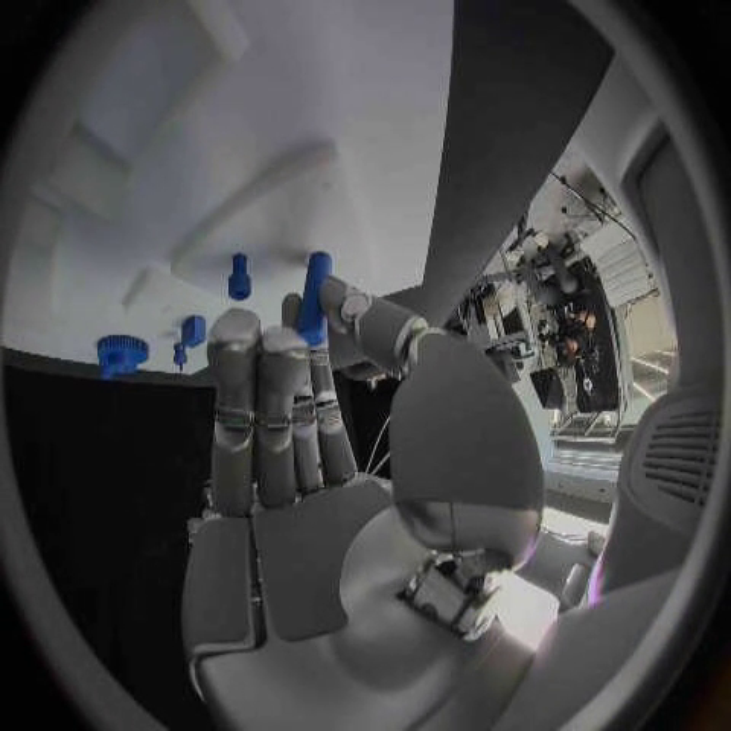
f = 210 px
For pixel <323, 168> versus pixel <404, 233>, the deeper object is pixel <404, 233>.
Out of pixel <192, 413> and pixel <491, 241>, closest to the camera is pixel <491, 241>.
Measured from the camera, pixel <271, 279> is 5.4 inches away.
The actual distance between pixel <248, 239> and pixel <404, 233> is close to 4.0 inches.
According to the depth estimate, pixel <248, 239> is 3.7 inches from the camera.
